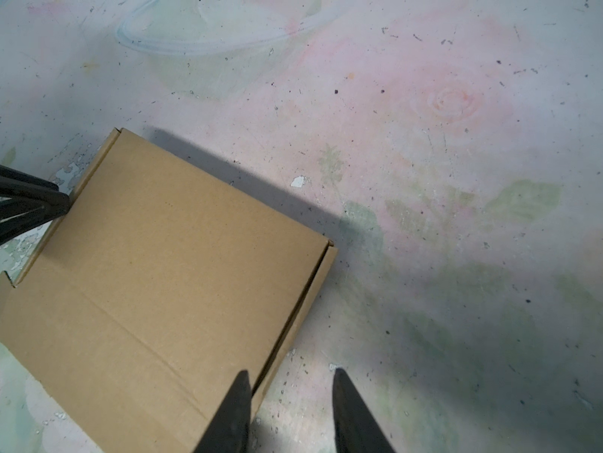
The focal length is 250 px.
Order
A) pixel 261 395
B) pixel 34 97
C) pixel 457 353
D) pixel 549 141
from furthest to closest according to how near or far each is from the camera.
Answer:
pixel 34 97, pixel 549 141, pixel 457 353, pixel 261 395

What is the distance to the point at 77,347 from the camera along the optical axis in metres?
0.16

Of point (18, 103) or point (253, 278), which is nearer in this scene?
point (253, 278)

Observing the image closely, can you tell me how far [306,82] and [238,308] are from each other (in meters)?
0.20

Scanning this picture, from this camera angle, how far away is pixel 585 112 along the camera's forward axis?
211 millimetres

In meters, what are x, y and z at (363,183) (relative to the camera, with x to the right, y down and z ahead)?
(0.051, -0.032, 0.215)

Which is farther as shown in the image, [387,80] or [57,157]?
[57,157]

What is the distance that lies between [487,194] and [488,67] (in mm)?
109

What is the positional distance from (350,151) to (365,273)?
0.321ft

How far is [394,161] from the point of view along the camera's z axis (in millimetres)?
218

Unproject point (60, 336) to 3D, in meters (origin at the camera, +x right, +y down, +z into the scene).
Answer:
(-0.170, 0.072, 0.167)

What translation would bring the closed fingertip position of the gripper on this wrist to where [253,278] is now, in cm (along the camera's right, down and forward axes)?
(-2.5, -2.3, 7.0)

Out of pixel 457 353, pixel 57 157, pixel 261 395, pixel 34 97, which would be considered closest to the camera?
pixel 261 395

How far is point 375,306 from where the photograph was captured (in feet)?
0.62

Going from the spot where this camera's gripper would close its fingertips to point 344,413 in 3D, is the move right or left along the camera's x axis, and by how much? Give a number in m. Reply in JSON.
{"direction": "right", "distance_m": 0.018}

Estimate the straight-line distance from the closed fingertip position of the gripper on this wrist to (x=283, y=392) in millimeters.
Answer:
106

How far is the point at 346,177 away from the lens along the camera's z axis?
0.716 ft

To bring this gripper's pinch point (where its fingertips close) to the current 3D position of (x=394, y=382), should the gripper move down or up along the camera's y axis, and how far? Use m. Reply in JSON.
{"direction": "down", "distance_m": 0.046}

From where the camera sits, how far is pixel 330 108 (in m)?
0.24

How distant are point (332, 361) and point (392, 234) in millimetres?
99

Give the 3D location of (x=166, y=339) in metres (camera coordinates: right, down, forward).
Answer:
(-0.088, 0.069, 0.159)

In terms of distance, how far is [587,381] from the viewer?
16.5 cm

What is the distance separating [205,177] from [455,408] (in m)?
0.23

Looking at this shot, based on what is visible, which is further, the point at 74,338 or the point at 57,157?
the point at 57,157

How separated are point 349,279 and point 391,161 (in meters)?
0.10

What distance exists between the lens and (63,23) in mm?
317

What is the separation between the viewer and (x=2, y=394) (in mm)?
203
